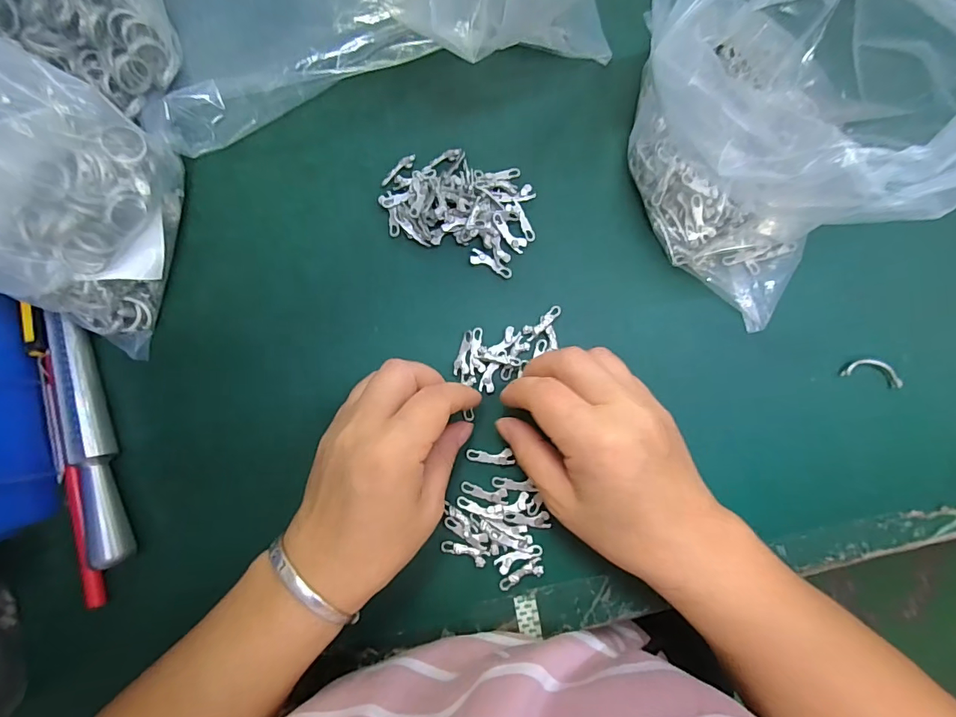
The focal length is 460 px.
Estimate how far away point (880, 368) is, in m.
0.281
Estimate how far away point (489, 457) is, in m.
0.276
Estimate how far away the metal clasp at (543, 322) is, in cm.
28.6
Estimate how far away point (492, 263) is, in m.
0.287
